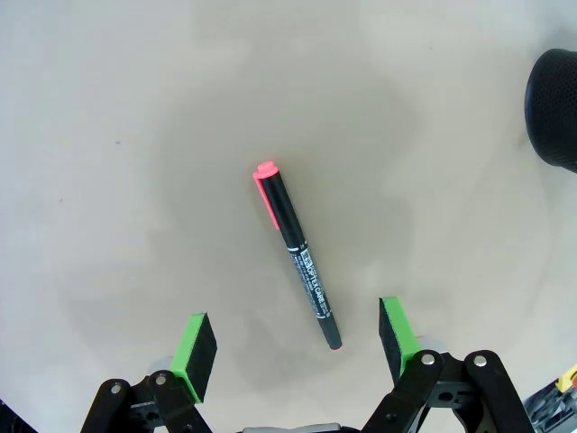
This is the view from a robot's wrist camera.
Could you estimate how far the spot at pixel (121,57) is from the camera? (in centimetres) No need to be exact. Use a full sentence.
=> The spot at pixel (121,57) lies at roughly 14 centimeters from the camera.
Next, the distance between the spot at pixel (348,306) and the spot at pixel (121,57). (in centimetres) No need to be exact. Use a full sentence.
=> The distance of the spot at pixel (348,306) from the spot at pixel (121,57) is about 20 centimeters.
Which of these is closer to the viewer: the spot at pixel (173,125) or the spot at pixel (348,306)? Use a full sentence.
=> From the camera's viewpoint, the closer of the spot at pixel (173,125) and the spot at pixel (348,306) is the spot at pixel (173,125).
